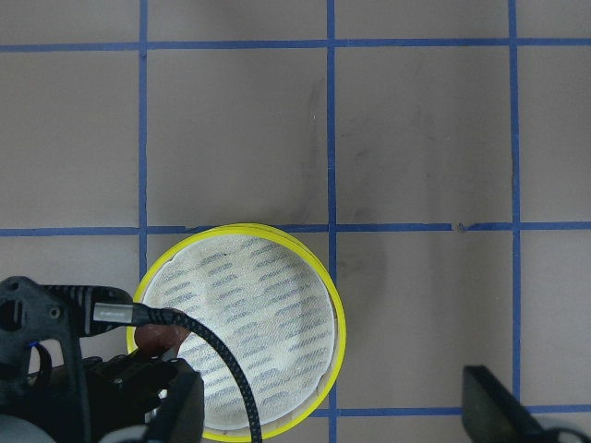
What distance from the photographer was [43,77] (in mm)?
551

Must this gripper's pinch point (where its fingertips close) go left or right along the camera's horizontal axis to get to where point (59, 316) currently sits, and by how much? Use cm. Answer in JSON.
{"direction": "left", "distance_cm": 13.8}

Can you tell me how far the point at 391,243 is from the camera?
553 millimetres

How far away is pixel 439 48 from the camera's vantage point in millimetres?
551

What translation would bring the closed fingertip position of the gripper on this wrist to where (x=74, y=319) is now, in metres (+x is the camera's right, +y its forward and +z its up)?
(-0.135, 0.073, 0.005)

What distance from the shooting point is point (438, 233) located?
1.813ft

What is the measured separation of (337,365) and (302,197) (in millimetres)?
212

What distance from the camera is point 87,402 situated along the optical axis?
224 mm

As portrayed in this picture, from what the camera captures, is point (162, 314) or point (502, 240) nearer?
point (162, 314)

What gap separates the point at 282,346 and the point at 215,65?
1.182 feet

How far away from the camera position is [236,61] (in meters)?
0.551

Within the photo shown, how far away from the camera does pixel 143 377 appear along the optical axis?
11.91 inches

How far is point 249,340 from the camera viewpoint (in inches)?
18.46

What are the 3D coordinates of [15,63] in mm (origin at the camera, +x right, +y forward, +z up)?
(-372, 551, 202)

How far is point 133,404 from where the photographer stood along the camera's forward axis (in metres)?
0.268

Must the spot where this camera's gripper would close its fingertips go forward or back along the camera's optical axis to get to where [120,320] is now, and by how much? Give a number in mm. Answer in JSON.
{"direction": "forward", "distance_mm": 85}

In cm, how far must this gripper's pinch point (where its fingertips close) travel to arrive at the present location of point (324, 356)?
31.8

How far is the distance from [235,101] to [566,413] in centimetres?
59.2

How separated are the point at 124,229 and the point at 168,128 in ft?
0.467

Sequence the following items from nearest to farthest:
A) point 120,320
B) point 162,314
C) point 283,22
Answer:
point 120,320
point 162,314
point 283,22

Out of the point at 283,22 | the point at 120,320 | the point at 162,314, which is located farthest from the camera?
the point at 283,22

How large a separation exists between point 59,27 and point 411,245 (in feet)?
1.761

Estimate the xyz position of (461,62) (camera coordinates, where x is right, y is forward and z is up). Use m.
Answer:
(0.207, 0.551, 0.203)

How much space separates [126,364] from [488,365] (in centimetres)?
44.8

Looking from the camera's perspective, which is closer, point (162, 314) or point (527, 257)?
point (162, 314)

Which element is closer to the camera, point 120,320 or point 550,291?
point 120,320

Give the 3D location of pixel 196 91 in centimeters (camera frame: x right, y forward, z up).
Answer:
(-13.5, 55.1, 16.4)
